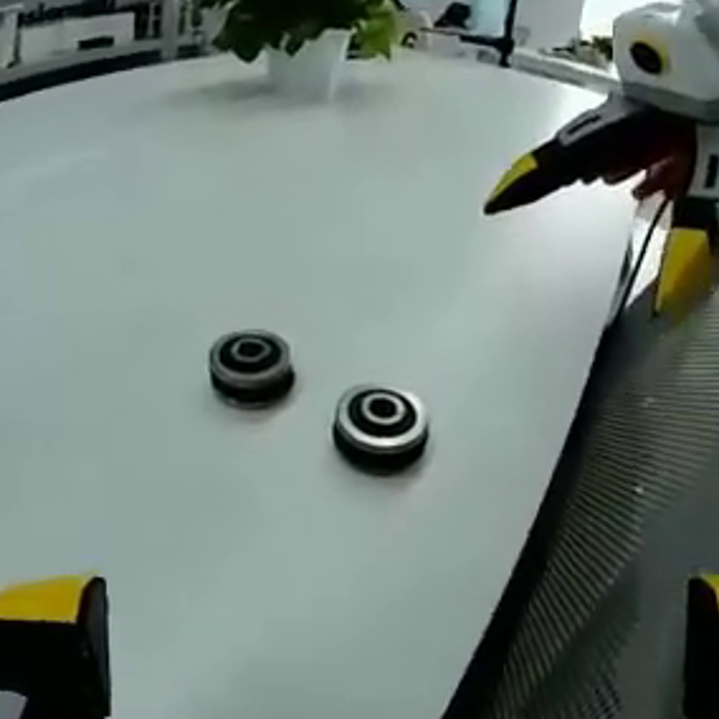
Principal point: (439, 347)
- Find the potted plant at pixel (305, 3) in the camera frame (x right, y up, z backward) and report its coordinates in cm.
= (-18.5, 55.3, -74.0)
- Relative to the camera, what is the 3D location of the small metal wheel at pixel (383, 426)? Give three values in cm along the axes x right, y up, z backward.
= (-1.5, -3.8, -23.4)
